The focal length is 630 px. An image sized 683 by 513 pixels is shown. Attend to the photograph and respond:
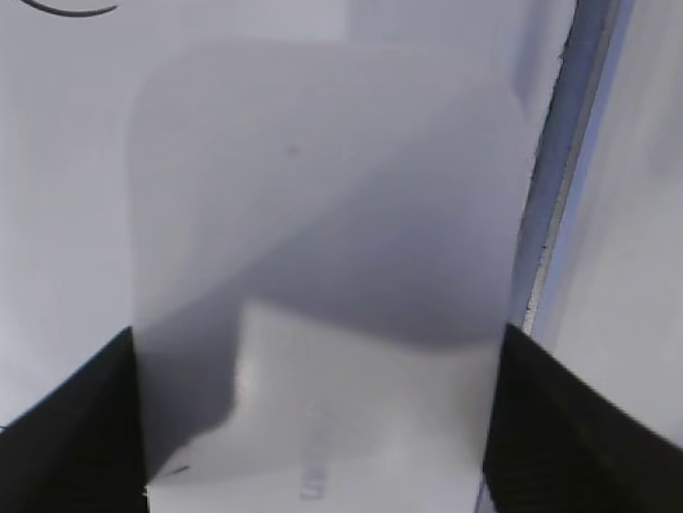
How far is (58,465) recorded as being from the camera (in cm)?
7.6

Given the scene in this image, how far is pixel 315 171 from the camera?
98 millimetres

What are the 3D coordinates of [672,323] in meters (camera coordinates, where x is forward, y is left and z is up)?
(0.267, -0.135, -0.027)

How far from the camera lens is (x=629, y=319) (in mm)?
267

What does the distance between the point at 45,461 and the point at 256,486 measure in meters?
0.046

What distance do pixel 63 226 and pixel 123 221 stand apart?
0.026m

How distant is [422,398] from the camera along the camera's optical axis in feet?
0.361

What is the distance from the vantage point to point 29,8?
238mm

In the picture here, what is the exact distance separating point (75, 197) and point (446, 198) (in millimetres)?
204

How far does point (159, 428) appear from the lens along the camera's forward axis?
110mm

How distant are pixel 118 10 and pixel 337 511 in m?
0.202

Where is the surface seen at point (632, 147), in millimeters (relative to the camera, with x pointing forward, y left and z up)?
(245, -110, 41)

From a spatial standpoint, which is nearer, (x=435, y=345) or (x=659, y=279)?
(x=435, y=345)

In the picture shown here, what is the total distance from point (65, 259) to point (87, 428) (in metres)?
0.202

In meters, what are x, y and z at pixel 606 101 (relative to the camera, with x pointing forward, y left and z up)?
(0.240, -0.099, 0.058)

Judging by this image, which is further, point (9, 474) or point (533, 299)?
point (533, 299)

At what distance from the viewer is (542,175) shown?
0.245 m

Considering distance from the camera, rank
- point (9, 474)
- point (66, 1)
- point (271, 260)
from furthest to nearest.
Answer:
1. point (66, 1)
2. point (271, 260)
3. point (9, 474)

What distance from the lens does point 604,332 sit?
0.269 meters

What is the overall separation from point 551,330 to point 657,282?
0.148ft

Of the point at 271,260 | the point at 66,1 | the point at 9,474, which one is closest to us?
the point at 9,474

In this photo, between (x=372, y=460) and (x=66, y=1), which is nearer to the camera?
(x=372, y=460)

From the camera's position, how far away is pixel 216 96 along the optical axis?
9.6 centimetres
